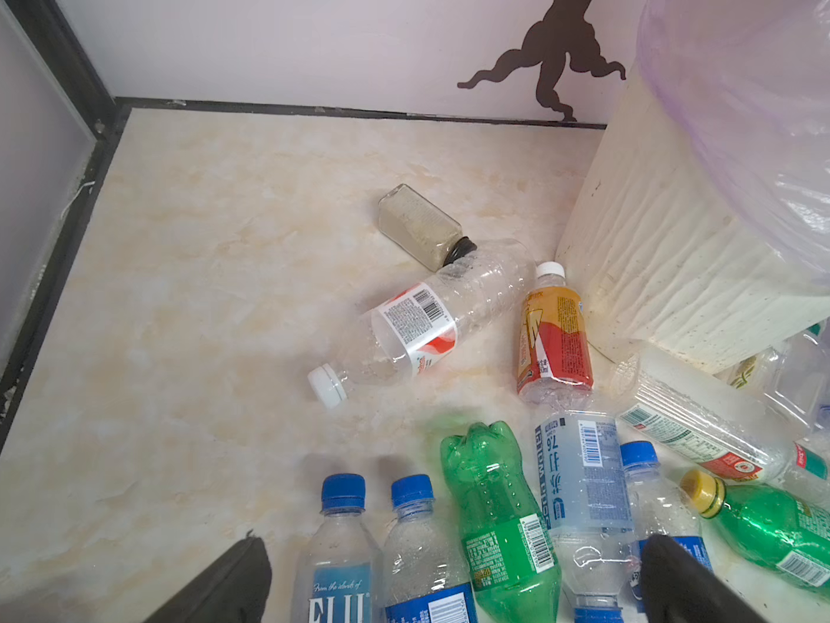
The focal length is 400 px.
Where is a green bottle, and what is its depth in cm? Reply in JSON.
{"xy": [516, 572], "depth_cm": 24.8}
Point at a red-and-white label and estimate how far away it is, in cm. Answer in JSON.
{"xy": [418, 317], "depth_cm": 31.9}
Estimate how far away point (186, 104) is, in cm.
49.5
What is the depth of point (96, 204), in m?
0.399
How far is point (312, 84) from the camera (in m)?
0.516
